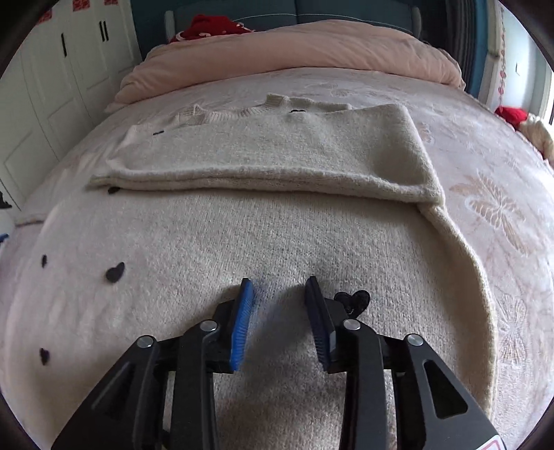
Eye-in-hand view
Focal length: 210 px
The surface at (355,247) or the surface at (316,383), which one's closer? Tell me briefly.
Pretty sure it's the surface at (316,383).
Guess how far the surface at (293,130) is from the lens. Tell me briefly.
About 23.7 cm.
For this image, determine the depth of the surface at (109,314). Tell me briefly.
About 10.6 cm from the camera.
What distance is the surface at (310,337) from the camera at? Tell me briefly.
Depth: 9.8 cm.
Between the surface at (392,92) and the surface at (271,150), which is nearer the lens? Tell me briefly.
Pretty sure it's the surface at (271,150).
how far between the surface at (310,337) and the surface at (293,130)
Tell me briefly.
Close to 22.3 cm.
